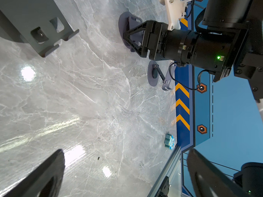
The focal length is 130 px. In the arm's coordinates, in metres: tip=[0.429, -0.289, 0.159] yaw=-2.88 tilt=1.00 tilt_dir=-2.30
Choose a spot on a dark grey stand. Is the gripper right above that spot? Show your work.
Dark grey stand: pixel (28, 12)
Going straight down, the gripper lands at: (48, 123)
Gap right in the picture ≈ -0.030 m
Gap up in the picture ≈ 0.127 m
Picture right, in the arm's axes = (cos(yaw), sin(yaw)) = (cos(-2.88), sin(-2.88)) = (-0.966, -0.259)
Picture up, in the arm's axes = (-sin(yaw), cos(yaw)) = (0.259, -0.966)
Move = gap right * picture right + gap up * picture up = -0.030 * (-0.966, -0.259) + 0.127 * (0.259, -0.966) = (0.062, -0.115) m
Goal = tip + move = (0.429, -0.289) + (0.062, -0.115) = (0.491, -0.404) m
Distance to move = sqrt(0.062^2 + (-0.115)^2) = 0.131 m
Lined up (within 0.02 m)? 0.131 >= 0.02, so no
